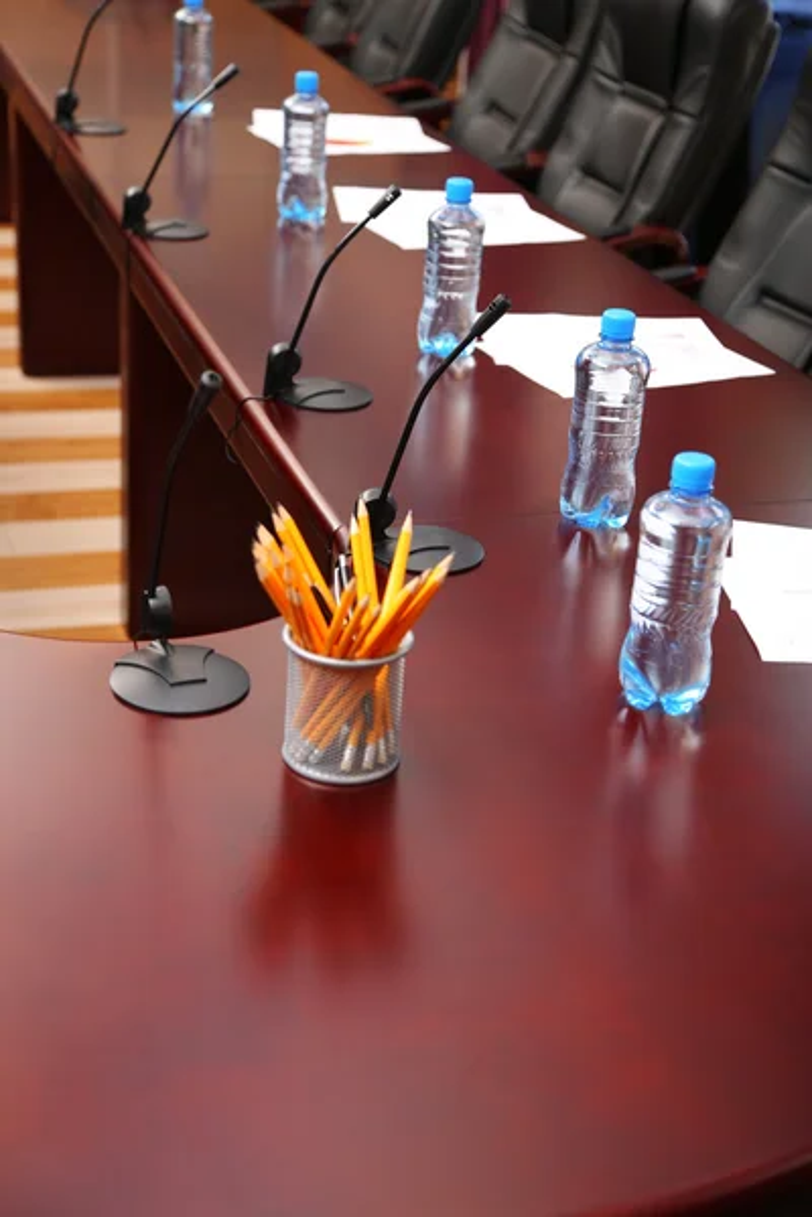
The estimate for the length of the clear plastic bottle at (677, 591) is 0.21 meters.
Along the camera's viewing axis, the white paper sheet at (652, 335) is 3.09 meters out.
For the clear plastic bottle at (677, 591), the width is 0.07 meters.
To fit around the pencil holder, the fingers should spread 0.09 meters.
